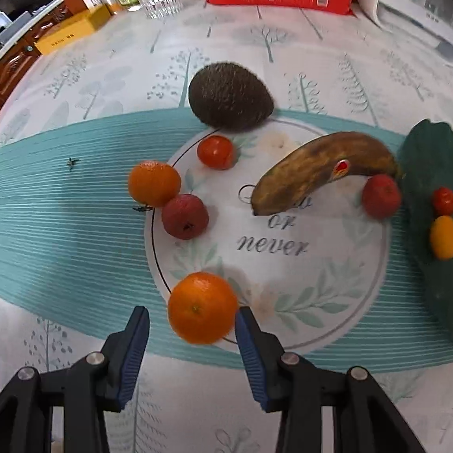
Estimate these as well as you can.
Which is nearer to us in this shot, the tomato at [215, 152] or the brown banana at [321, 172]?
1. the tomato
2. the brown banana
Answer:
2. the brown banana
